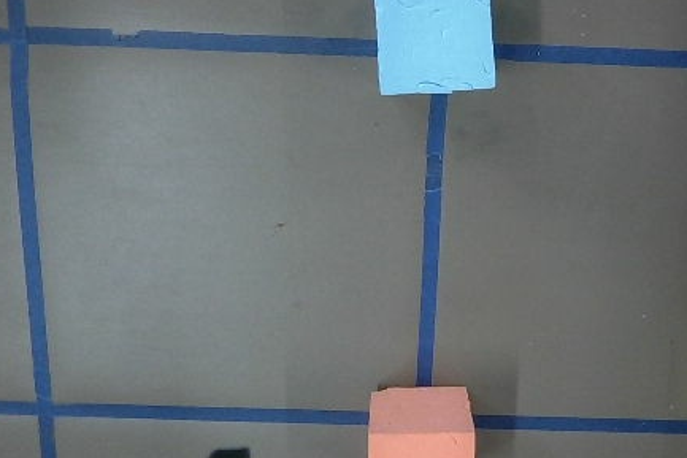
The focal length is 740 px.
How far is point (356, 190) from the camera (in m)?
0.45
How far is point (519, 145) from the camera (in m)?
0.44
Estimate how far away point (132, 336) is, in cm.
46.6
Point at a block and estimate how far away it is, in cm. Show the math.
Location: (419, 425)
Edges: (368, 455), (473, 455)
Size in pixels = 473 - 368 = 105 px
Actual size ≈ 6.0 cm
Depth = focal length × actual size / size in pixels = 740 × 6.0 / 105 = 42.3 cm
